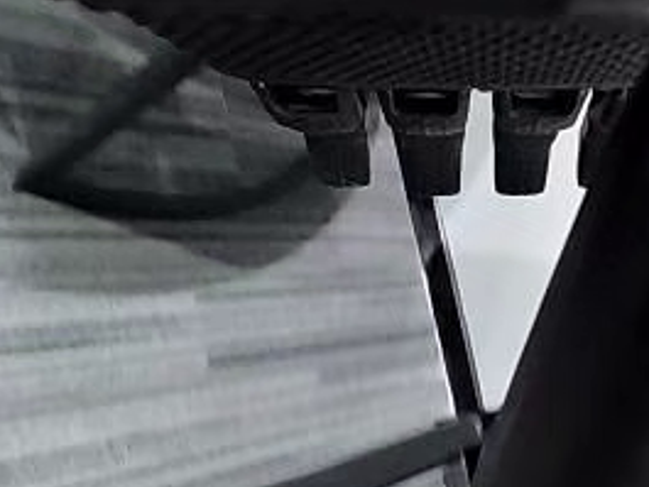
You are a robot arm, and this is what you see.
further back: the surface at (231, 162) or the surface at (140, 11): surface at (231, 162)
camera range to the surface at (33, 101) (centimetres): 85
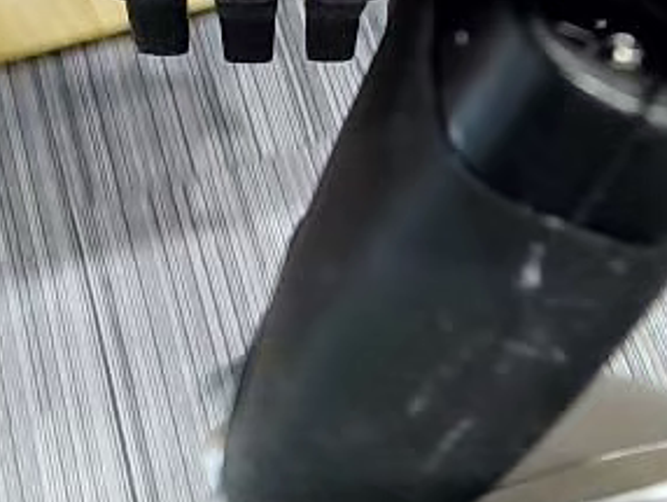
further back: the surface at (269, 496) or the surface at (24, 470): surface at (24, 470)
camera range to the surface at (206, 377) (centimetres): 62
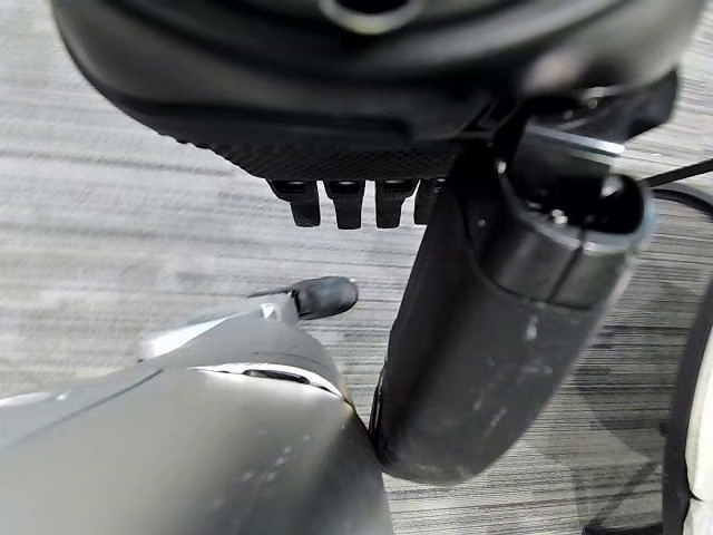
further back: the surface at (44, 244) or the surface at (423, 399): surface at (44, 244)
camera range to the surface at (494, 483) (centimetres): 64
